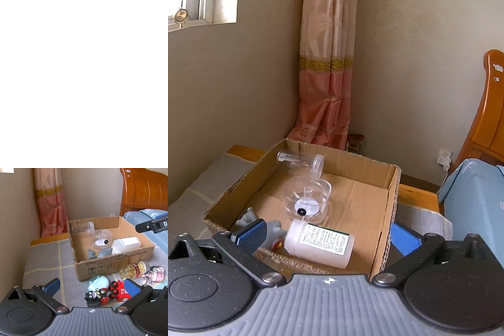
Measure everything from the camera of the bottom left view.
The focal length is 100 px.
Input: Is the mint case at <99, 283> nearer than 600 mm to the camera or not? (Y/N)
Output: Y.
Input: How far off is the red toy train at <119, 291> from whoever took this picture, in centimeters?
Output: Around 22.0 cm.
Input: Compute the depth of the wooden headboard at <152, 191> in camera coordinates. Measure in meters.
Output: Around 0.928 m.
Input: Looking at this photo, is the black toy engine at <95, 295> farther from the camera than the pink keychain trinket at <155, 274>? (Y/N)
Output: N.
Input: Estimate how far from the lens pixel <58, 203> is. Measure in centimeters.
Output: Around 76.5 cm.
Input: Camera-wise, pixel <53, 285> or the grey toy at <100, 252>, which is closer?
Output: Pixel <53, 285>.
